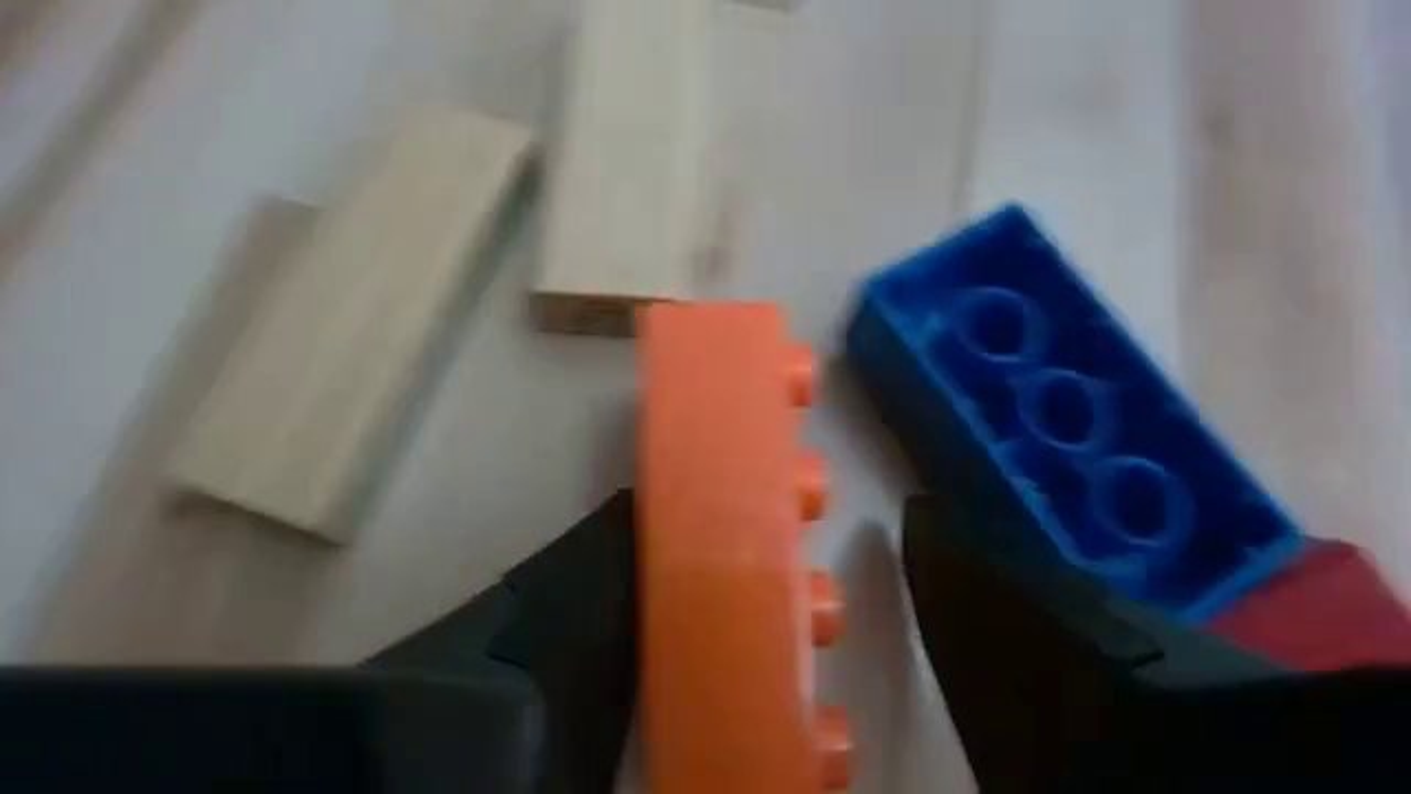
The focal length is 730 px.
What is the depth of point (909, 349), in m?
0.107
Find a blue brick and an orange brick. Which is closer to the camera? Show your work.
Blue brick: at (1070, 442), depth ≈ 10.7 cm
Orange brick: at (730, 550), depth ≈ 8.5 cm
Comparison: 8.5 < 10.7
Closer to the camera: orange brick
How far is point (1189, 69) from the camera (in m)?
0.161
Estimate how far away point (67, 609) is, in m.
0.109
